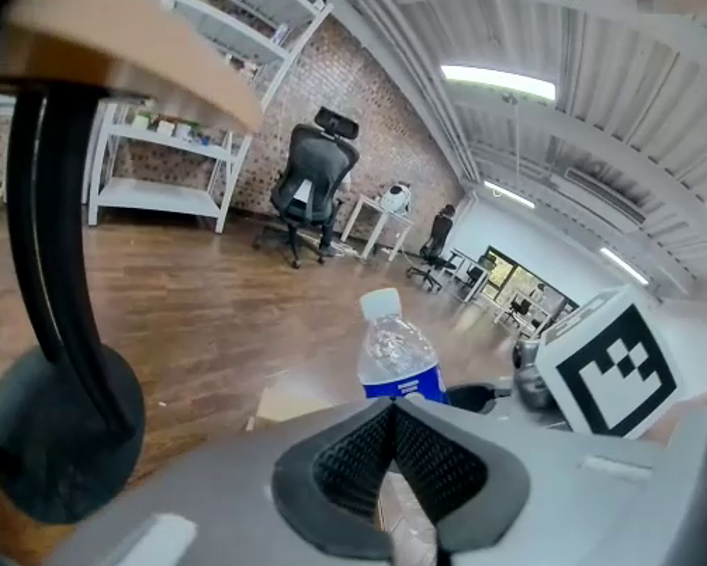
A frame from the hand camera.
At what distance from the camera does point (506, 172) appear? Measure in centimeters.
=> 346.6cm.
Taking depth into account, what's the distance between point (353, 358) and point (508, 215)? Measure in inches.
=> 204.8in.
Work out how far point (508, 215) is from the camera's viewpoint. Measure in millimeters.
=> 4156mm.
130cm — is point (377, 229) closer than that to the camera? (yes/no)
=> No.
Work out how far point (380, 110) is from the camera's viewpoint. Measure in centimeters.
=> 240.6cm.
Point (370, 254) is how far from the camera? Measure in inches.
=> 130.7in.
